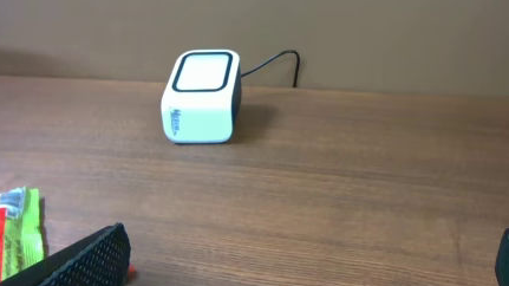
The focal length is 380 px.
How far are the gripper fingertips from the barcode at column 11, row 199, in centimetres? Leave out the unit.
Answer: 39.8
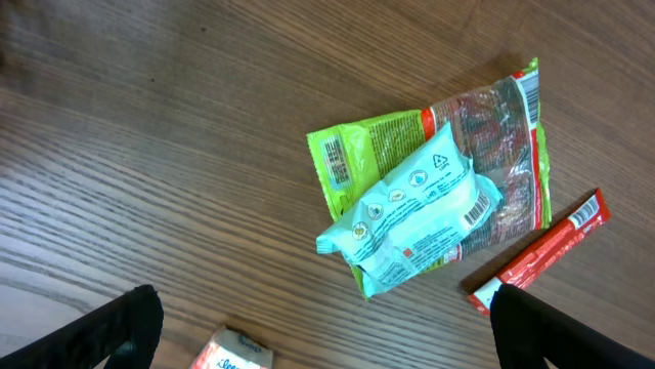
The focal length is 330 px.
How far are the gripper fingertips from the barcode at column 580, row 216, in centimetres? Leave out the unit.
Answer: 30.0
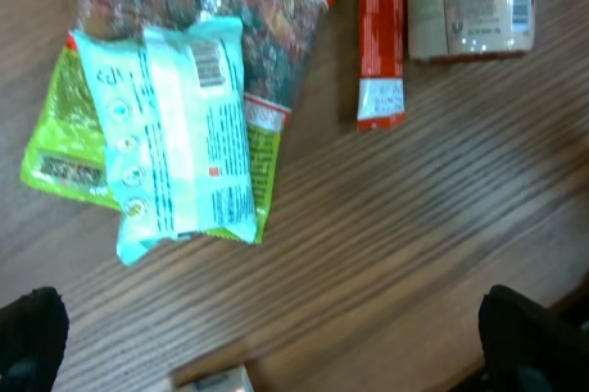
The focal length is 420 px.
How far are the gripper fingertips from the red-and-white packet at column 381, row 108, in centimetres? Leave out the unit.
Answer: 19.1
